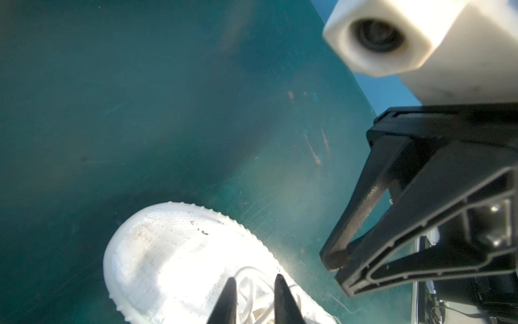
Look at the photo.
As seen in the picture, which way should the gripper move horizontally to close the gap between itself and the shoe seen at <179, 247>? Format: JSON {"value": "left"}
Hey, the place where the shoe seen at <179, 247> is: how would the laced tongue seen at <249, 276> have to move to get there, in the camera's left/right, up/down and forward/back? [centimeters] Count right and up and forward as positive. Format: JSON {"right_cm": -4.6, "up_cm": 2.9, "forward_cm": -2.2}
